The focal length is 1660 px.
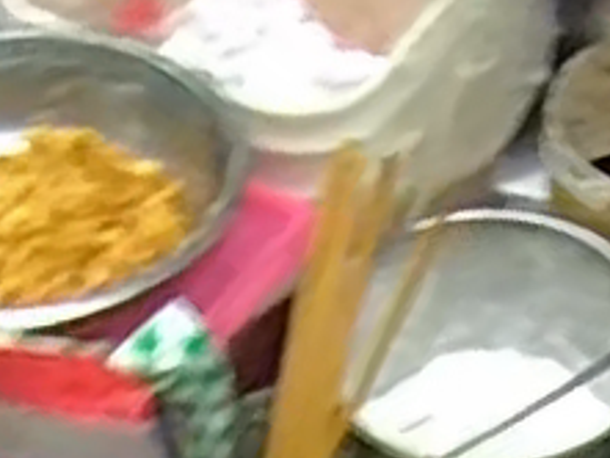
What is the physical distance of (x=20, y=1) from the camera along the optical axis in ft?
2.52

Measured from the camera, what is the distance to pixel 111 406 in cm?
50.4

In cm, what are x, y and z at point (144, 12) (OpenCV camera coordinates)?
(-7.4, -10.0, 78.7)

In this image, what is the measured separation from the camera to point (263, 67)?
2.459ft

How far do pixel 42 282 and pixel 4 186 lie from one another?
51mm

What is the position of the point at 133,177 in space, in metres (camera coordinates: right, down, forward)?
(-0.070, -0.021, 0.702)

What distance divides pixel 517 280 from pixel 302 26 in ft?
0.53

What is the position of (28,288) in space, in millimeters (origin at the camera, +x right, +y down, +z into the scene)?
(-110, 24, 681)

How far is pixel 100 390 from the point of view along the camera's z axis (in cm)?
50.3

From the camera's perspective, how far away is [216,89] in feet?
2.43

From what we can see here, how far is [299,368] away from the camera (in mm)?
694

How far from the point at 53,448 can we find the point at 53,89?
0.798 feet

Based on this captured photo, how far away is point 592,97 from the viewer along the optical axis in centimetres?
84.0

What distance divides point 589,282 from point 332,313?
0.516ft

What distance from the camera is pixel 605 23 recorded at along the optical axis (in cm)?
105.2

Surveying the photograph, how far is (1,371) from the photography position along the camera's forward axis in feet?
1.68
